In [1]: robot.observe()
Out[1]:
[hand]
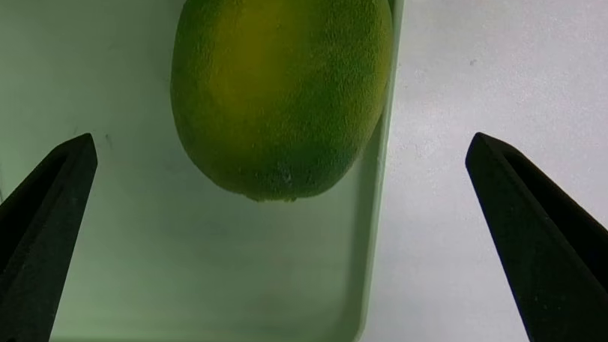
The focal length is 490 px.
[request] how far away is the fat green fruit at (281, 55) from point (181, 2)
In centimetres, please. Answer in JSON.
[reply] {"value_cm": 7.0}
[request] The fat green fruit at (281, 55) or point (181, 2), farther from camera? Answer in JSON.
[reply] {"value": "point (181, 2)"}
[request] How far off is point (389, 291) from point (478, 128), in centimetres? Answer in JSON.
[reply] {"value_cm": 8.4}
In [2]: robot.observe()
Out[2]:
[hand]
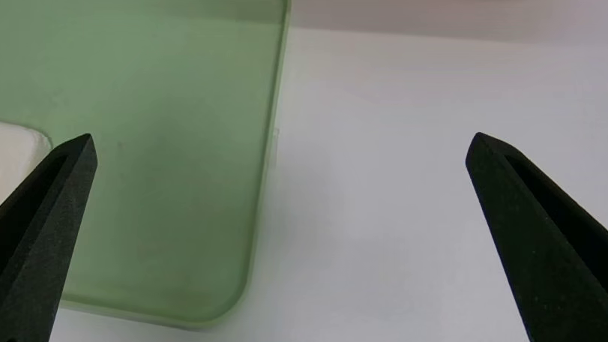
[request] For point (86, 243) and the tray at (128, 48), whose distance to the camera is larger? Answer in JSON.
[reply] {"value": "tray at (128, 48)"}
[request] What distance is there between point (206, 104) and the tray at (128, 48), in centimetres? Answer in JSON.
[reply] {"value_cm": 8.2}
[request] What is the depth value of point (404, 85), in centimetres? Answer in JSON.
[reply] {"value_cm": 36.3}
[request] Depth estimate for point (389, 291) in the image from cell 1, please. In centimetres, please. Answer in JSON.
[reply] {"value_cm": 23.4}
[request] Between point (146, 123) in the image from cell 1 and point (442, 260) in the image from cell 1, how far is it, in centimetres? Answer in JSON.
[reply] {"value_cm": 14.3}
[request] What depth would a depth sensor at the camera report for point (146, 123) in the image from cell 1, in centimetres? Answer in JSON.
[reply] {"value_cm": 18.9}
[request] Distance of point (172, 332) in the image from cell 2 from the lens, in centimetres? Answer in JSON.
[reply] {"value_cm": 30.4}
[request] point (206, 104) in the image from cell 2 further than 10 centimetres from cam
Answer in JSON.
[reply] {"value": true}
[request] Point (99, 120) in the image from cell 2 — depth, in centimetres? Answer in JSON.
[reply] {"value_cm": 34.6}
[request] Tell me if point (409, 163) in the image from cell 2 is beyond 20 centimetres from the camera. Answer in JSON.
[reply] {"value": true}
